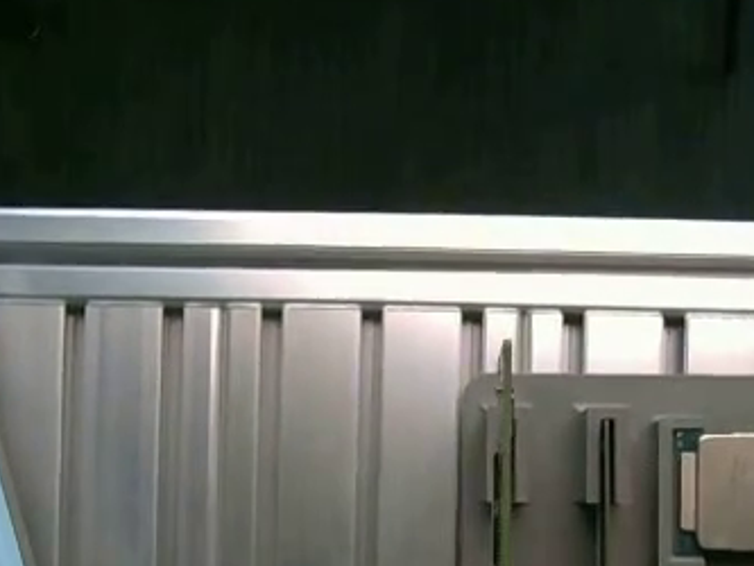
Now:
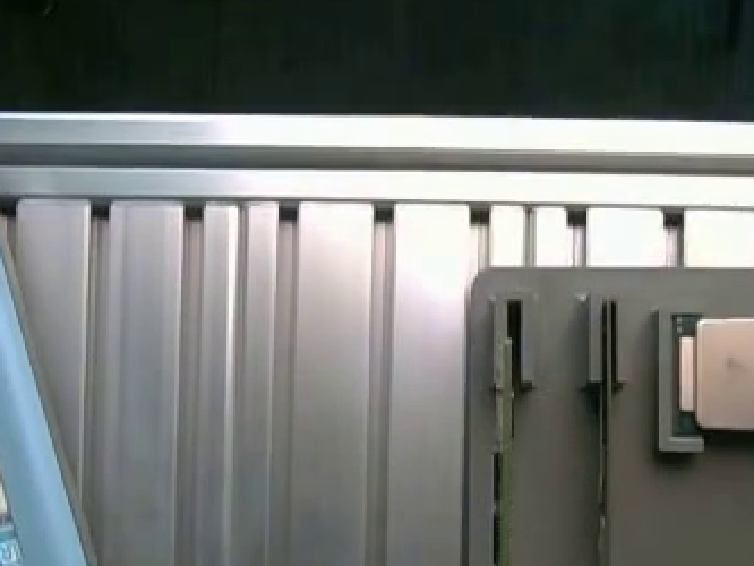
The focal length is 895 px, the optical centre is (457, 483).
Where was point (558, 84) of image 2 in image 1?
[551, 112]
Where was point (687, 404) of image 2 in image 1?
[688, 523]
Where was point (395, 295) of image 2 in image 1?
[383, 400]
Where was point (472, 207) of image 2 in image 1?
[464, 308]
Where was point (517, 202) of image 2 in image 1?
[511, 304]
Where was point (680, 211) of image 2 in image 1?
[681, 314]
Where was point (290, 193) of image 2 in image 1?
[274, 294]
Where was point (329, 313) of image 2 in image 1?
[314, 419]
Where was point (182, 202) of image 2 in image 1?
[161, 303]
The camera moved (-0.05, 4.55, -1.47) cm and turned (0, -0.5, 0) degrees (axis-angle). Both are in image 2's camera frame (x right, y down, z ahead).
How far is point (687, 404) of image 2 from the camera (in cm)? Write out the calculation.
Match in image 1: (688, 523)
Lens distortion: small
With the camera's turn undone = (688, 523) rotated by (0, 0.5, 0) degrees = (696, 523)
Disparity in y = 523 - 404 = 119 px
Pixels from centre = 523 - 483 = 40 px
Depth = (focal length * move down - pixels from centre * move ahead) / disparity = (895 * 4.55 - 40 * (-1.47)) / 119 = (4072.25 - (-58.8)) / 119 = 4131.05 / 119 = 34.7 cm
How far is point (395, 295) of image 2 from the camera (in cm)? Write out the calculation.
Match in image 1: (383, 400)
Lens distortion: small
With the camera's turn undone = (383, 400) rotated by (0, 0.5, 0) degrees = (391, 400)
Disparity in y = 400 - 295 = 105 px
Pixels from centre = 400 - 483 = -83 px
Depth = (focal length * move down - pixels from centre * move ahead) / disparity = (895 * 4.55 - (-83) * (-1.47)) / 105 = (4072.25 - 122.01) / 105 = 3950.24 / 105 = 37.6 cm
